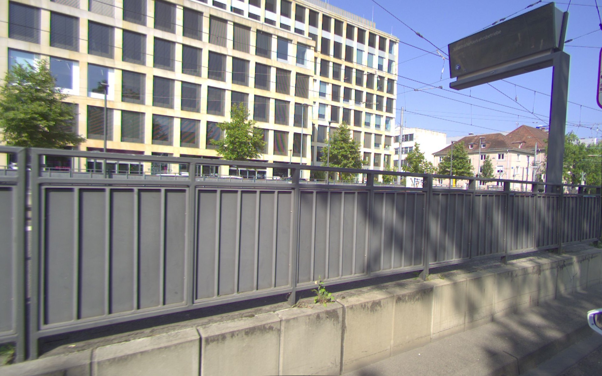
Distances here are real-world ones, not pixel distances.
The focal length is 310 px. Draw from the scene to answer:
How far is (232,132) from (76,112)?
47.4 feet

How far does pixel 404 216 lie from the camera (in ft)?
9.11

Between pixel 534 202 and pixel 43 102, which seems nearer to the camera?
pixel 43 102

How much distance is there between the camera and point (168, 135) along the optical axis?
106ft

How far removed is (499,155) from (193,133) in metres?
69.5

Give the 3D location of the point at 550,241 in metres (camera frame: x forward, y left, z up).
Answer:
(4.55, -3.65, -0.73)

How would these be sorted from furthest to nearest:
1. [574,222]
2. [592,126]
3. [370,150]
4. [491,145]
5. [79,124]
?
1. [491,145]
2. [370,150]
3. [79,124]
4. [592,126]
5. [574,222]

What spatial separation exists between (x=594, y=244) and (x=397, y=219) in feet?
13.9

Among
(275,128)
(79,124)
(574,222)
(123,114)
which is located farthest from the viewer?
(275,128)

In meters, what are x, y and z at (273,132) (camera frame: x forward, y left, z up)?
(38.76, 3.78, 6.94)

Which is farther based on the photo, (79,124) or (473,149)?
(473,149)

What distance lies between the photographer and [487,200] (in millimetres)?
22824

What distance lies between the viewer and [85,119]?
93.9 ft

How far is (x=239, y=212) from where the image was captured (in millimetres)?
1944

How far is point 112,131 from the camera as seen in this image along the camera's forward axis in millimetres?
29489

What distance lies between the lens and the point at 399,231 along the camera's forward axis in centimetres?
271

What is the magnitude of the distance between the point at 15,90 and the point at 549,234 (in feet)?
96.3

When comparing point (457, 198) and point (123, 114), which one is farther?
point (123, 114)

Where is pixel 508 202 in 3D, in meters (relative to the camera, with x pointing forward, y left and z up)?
(24.46, -16.26, -0.96)

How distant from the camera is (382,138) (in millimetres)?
63387

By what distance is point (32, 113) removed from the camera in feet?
66.7

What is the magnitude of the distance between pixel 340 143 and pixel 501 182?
43566 mm

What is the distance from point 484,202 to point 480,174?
3386 cm
